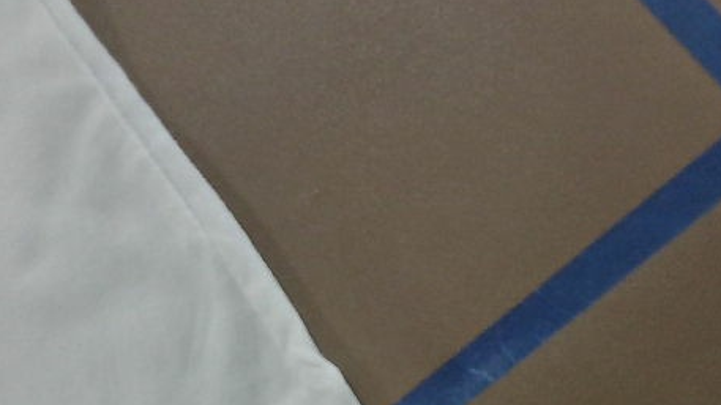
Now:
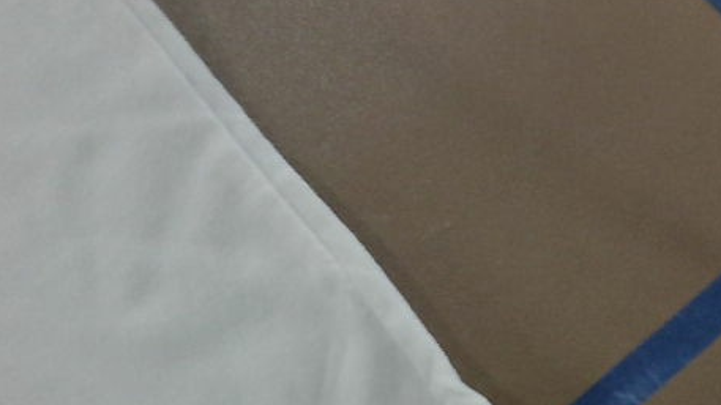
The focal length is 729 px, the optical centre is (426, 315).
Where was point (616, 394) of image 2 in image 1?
[470, 371]
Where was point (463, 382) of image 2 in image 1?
[319, 353]
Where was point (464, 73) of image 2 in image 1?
[338, 30]
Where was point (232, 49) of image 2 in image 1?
[119, 10]
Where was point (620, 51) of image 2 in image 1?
[497, 3]
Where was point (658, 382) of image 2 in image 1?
[512, 359]
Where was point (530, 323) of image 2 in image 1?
[389, 295]
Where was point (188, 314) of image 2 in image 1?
[70, 277]
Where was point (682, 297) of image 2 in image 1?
[542, 271]
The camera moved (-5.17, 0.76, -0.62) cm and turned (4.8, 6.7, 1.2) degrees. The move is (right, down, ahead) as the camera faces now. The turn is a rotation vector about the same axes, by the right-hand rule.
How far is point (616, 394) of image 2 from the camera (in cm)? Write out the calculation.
Same point in image 1: (470, 371)
Lens distortion: small
Without the rotation = (470, 371) rotated by (-4.8, -6.7, -1.2) degrees = (386, 433)
Parallax in x = 386 - 616 = -230 px
Pixels from centre = 386 - 426 = -40 px
Depth = (focal length * move right - pixels from centre * move ahead) / parallax = (729 * (-5.17) - (-40) * (-0.62)) / (-230) = (-3768.93 - 24.8) / (-230) = -3793.73 / (-230) = 16.5 cm
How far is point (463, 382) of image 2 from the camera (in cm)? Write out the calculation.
Same point in image 1: (319, 353)
Lens distortion: small
Without the rotation = (319, 353) rotated by (-4.8, -6.7, -1.2) degrees = (230, 420)
Parallax in x = 230 - 463 = -233 px
Pixels from centre = 230 - 426 = -196 px
Depth = (focal length * move right - pixels from centre * move ahead) / parallax = (729 * (-5.17) - (-196) * (-0.62)) / (-233) = (-3768.93 - 121.52) / (-233) = -3890.45 / (-233) = 16.7 cm
